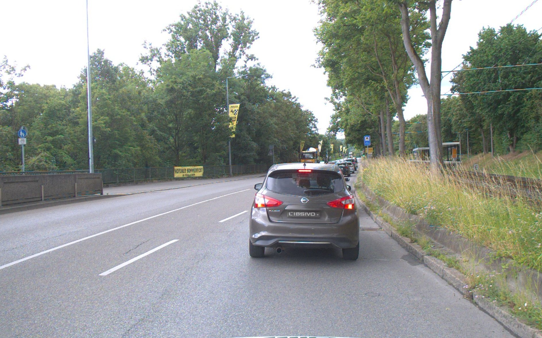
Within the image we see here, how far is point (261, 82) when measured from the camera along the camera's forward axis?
220ft

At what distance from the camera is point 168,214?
13932 millimetres

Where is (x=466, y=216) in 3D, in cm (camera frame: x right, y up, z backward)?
(284, -66, -673)

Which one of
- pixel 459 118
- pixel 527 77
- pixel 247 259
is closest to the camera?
pixel 247 259

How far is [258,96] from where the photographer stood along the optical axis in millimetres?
68260

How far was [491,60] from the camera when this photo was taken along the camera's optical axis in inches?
1787

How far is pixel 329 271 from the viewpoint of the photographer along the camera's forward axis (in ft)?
21.9

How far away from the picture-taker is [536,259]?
4.90m

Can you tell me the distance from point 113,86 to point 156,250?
32.1m

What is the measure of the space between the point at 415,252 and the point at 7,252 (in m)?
7.00

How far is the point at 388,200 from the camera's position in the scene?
13607mm

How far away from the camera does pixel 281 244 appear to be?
703cm

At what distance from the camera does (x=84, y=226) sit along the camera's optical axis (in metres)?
11.2

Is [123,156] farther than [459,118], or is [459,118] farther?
[459,118]

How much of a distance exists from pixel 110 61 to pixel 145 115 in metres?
6.03

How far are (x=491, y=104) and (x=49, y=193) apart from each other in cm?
4296

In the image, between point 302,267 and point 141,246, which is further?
point 141,246

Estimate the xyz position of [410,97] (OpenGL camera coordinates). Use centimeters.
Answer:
(1648, 810, -5455)

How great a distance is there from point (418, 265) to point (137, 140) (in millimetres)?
36986

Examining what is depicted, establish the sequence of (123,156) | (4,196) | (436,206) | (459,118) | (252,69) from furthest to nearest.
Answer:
1. (459,118)
2. (252,69)
3. (123,156)
4. (4,196)
5. (436,206)

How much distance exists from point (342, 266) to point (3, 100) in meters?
29.5

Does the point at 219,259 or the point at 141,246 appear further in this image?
the point at 141,246

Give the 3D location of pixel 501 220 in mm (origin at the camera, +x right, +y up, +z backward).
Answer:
(2936, -623, -5885)
